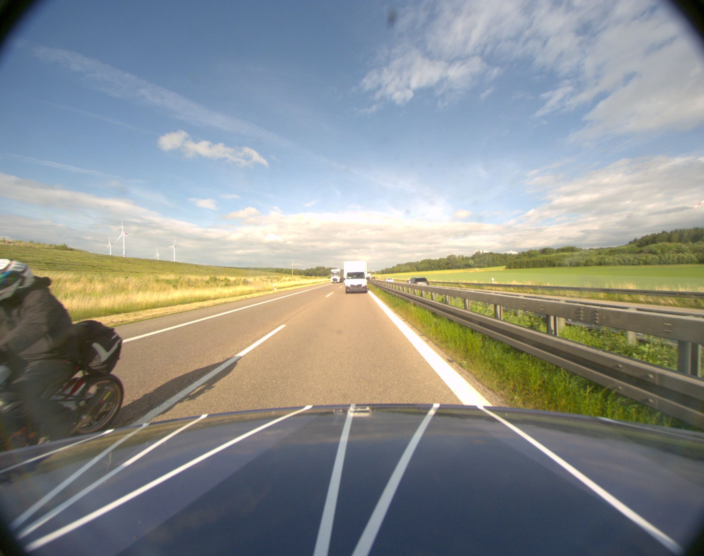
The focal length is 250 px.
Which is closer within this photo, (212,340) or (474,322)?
(474,322)

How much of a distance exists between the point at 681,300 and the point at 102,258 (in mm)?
83899

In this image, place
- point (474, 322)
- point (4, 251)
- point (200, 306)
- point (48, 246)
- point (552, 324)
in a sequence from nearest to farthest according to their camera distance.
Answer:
point (552, 324) → point (474, 322) → point (200, 306) → point (4, 251) → point (48, 246)

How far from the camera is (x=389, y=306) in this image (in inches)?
520

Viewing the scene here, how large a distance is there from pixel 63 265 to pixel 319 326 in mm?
51780

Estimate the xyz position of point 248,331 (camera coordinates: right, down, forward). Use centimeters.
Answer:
(-337, 164, 793)

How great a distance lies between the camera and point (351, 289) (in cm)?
2250

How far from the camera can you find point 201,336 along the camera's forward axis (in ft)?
24.9

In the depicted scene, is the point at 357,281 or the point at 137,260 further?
the point at 137,260

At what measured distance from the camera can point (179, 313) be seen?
13.0 m

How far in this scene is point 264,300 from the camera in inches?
775

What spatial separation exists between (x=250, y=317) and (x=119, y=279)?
2936 cm

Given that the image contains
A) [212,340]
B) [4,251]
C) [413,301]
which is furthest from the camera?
[4,251]

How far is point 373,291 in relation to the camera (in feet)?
84.5

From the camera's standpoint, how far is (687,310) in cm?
1147

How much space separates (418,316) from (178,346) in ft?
22.8

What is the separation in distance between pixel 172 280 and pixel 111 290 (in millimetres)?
15479

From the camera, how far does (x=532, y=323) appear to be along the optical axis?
3421 millimetres

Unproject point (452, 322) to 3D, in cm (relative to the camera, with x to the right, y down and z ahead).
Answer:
(236, 99, 589)

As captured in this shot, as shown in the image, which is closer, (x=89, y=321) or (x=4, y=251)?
(x=89, y=321)

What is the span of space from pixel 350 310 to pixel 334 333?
467 cm

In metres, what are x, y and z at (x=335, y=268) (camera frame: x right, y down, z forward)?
(-5.25, -3.49, 73.71)

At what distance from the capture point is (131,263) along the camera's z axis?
5587 centimetres
